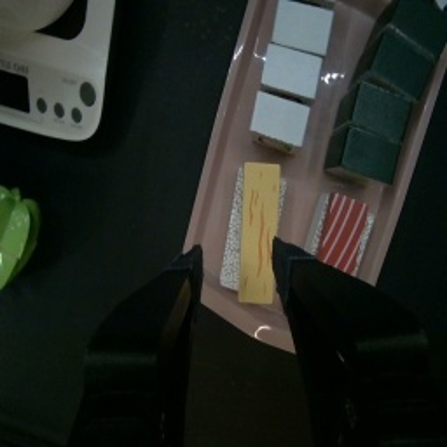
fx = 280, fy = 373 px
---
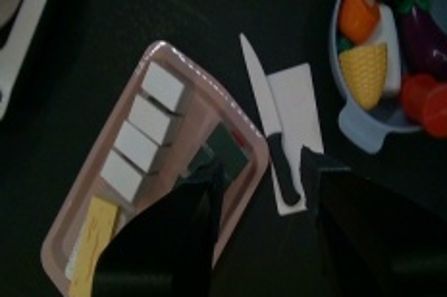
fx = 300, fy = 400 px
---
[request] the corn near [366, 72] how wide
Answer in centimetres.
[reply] 3.0 centimeters
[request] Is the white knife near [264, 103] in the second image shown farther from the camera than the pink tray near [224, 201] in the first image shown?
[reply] yes
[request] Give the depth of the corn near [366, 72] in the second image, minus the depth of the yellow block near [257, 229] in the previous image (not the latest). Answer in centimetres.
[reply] 3.6 centimeters
